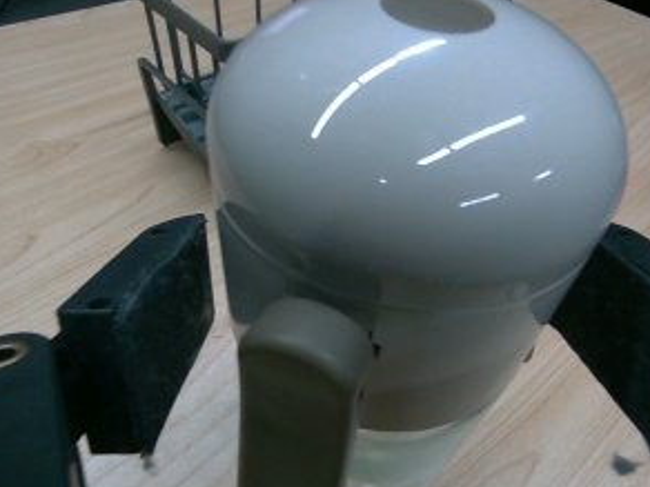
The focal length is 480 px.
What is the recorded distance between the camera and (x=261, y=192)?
62 millimetres

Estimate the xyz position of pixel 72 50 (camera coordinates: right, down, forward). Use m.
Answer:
(-0.194, -0.149, 0.378)

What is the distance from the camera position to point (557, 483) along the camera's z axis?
0.593ft

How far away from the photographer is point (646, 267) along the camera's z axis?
0.074 meters

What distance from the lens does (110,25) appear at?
1.344 feet

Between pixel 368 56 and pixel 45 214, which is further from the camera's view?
pixel 45 214

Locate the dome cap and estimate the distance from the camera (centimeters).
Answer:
(417, 141), 4.9 centimeters

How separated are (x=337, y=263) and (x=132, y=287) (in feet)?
0.117

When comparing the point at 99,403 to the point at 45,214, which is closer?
the point at 99,403

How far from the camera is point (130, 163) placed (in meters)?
0.293

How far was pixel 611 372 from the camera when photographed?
0.082 meters

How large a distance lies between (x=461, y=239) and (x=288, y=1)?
0.480m

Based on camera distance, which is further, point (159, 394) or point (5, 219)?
point (5, 219)

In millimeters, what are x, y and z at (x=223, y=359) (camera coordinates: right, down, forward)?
(-43, 50, 210)

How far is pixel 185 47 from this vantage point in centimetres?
39.0

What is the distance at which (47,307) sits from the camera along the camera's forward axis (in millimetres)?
223

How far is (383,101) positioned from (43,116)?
334 mm

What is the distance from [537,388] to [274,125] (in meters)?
0.193

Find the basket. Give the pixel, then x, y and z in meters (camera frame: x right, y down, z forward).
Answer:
(174, 98), at (-0.082, -0.080, 0.269)
